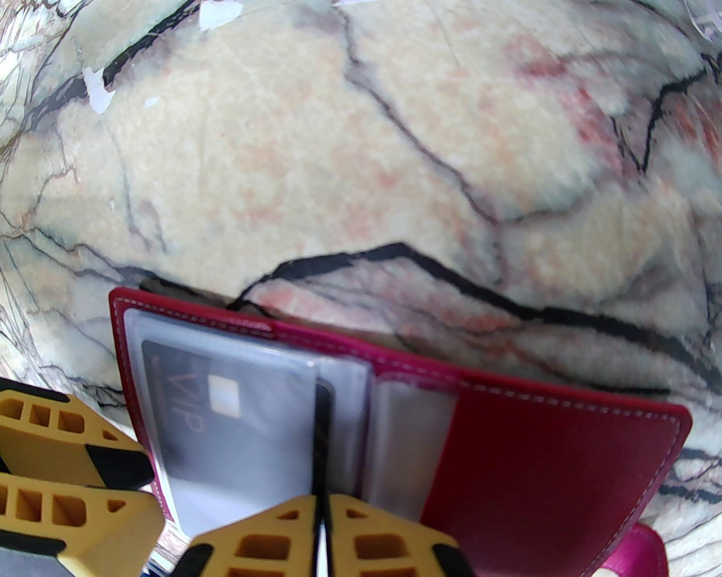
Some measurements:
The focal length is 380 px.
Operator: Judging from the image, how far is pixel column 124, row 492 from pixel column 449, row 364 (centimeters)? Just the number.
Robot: 9.0
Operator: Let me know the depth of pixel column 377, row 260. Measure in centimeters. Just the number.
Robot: 7.5
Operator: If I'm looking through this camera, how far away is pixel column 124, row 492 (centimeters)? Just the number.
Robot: 8.2
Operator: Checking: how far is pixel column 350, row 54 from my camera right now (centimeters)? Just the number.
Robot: 6.6
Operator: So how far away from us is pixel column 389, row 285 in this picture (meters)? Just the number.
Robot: 0.075
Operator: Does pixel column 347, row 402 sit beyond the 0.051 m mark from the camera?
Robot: Yes
